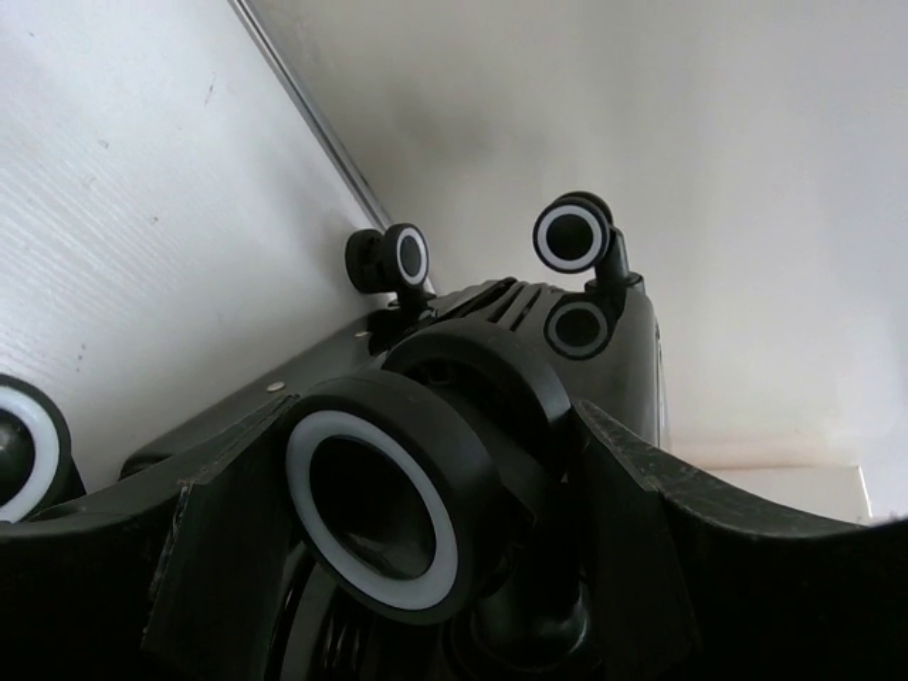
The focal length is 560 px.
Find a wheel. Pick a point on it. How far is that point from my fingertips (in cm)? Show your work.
Where the fingertips would meet: at (436, 409), depth: about 14.9 cm
Wheel: at (378, 512), depth: about 11.0 cm
Ahead = object depth - fingertip depth = 11.0 - 14.9 = -3.9 cm
Right of the fingertips: about -1.0 cm
Down from the fingertips: about 1.6 cm
Straight-line distance = sqrt(ahead^2 + right^2 + down^2) = sqrt((-3.9)^2 + (-1.0)^2 + 1.6^2) = 4.3 cm
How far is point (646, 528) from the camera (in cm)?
8.8
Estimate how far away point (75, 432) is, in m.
0.234
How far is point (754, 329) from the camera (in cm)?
65.2
